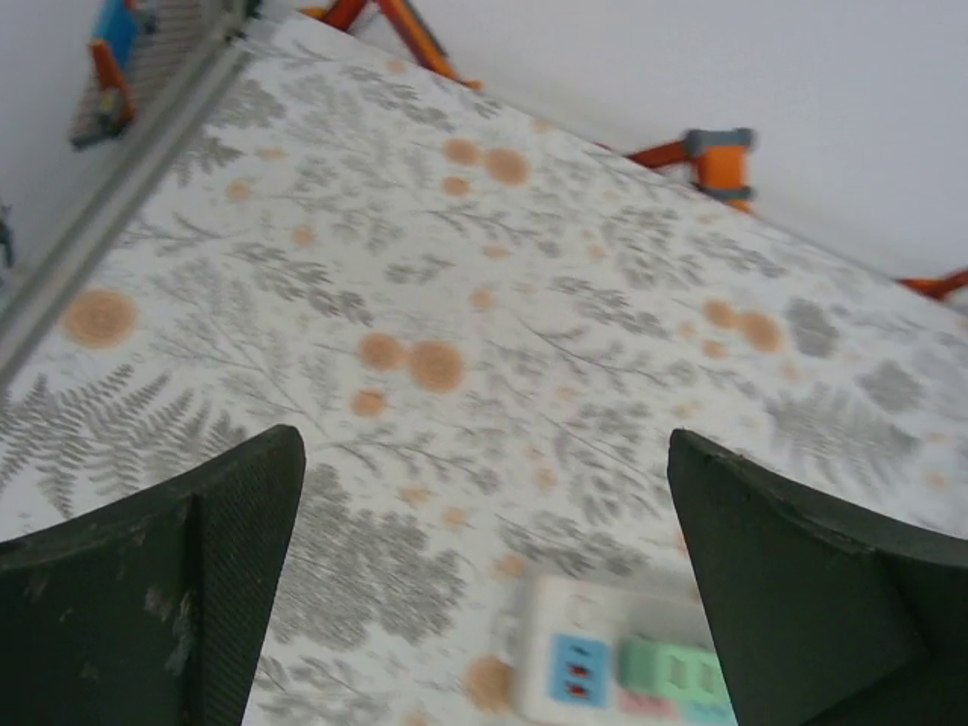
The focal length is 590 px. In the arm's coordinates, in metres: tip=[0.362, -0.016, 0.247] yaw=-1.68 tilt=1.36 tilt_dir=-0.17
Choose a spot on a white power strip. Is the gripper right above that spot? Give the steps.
White power strip: pixel (577, 623)
Going straight down, the gripper lands at: (373, 573)
Error right in the image: about 0.117 m
Error up in the image: about -0.027 m
Image right, in the arm's axes = (cos(yaw), sin(yaw)) = (cos(-1.68), sin(-1.68)) = (-0.109, -0.994)
Image up, in the arm's axes = (-sin(yaw), cos(yaw)) = (0.994, -0.109)
Move = error right * image right + error up * image up = 0.117 * (-0.109, -0.994) + (-0.027) * (0.994, -0.109) = (-0.040, -0.113) m
New position = tip + move = (0.362, -0.016) + (-0.040, -0.113) = (0.322, -0.129) m
Length of the move = sqrt((-0.040)^2 + (-0.113)^2) = 0.120 m
Lined up (within 0.02 m)? 0.120 >= 0.02, so no
